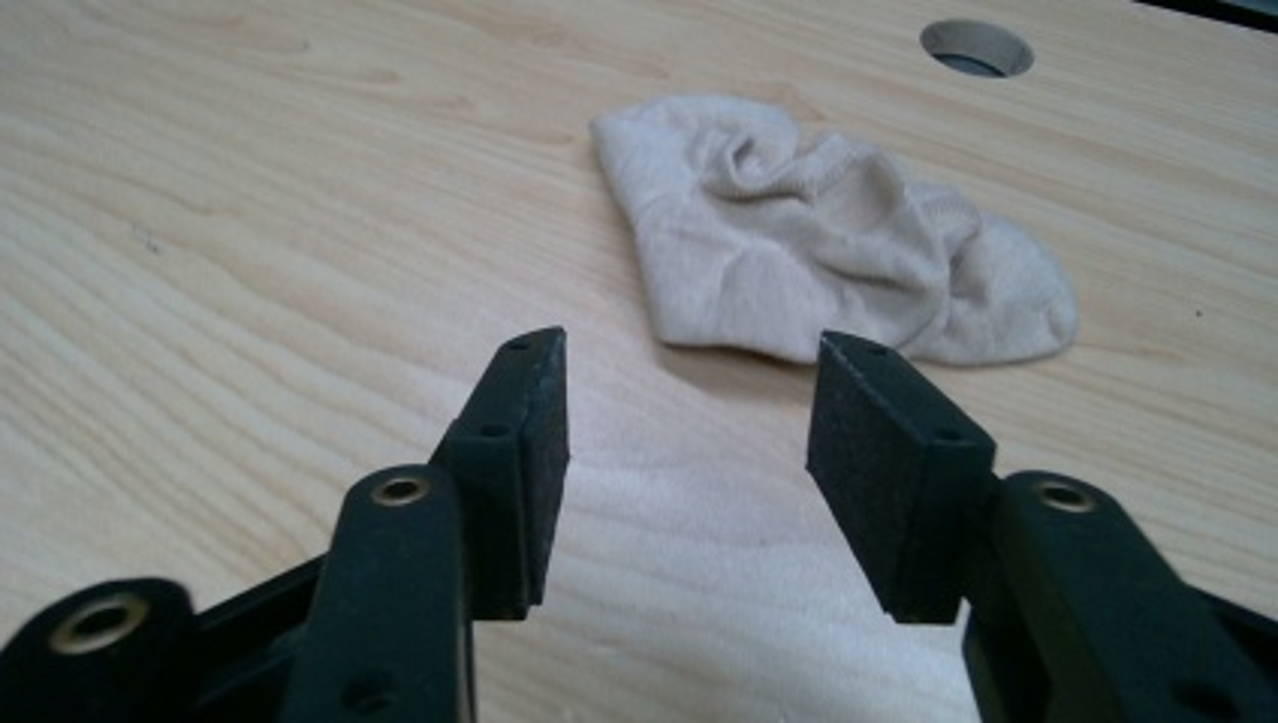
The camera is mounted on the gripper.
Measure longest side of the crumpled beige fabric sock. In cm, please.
approx. 13.6 cm

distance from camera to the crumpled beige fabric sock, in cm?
approx. 18.1 cm

